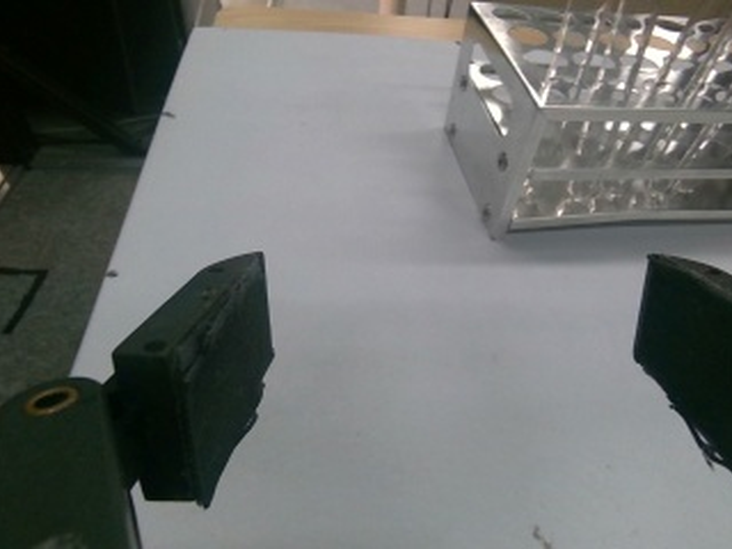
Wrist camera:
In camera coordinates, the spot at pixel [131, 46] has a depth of 124 centimetres.
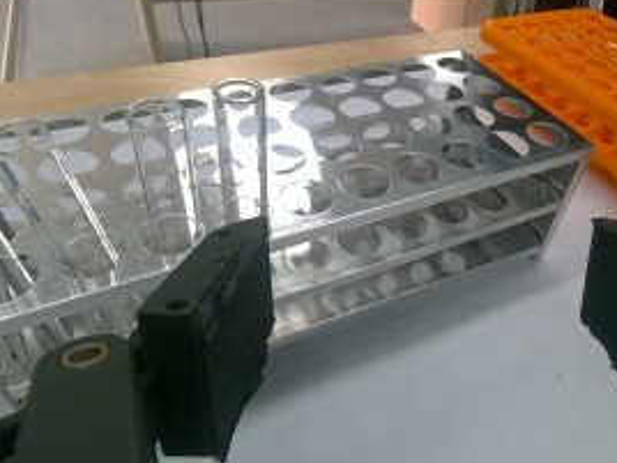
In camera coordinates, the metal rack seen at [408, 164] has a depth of 20 centimetres.
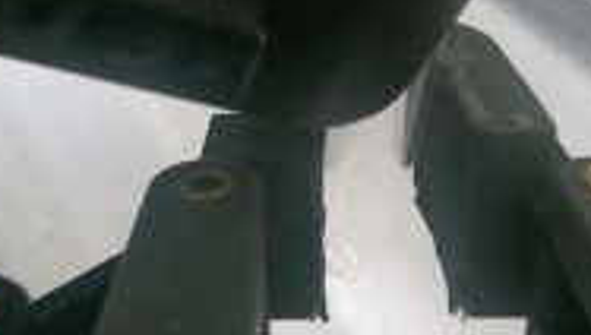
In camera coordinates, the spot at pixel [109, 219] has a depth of 19 centimetres.
